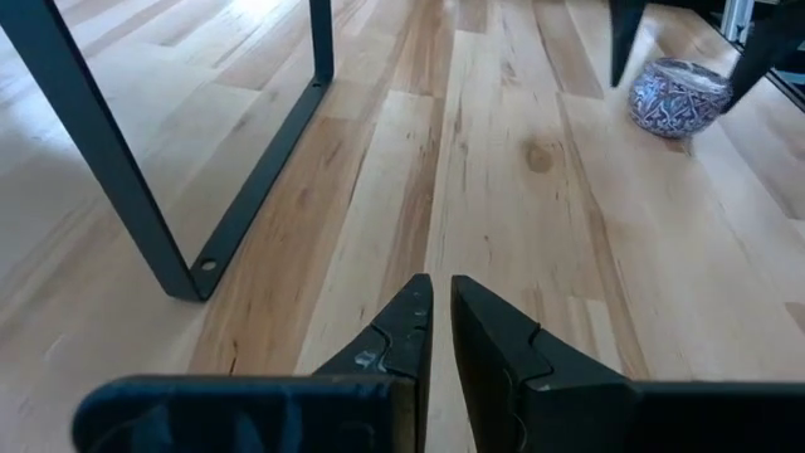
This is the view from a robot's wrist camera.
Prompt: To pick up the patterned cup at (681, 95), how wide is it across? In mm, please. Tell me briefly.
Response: A grasp on the patterned cup at (681, 95) requires a jaw opening of about 59 millimetres.

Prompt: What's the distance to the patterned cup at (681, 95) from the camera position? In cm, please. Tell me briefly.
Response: The depth of the patterned cup at (681, 95) is 27.7 centimetres.

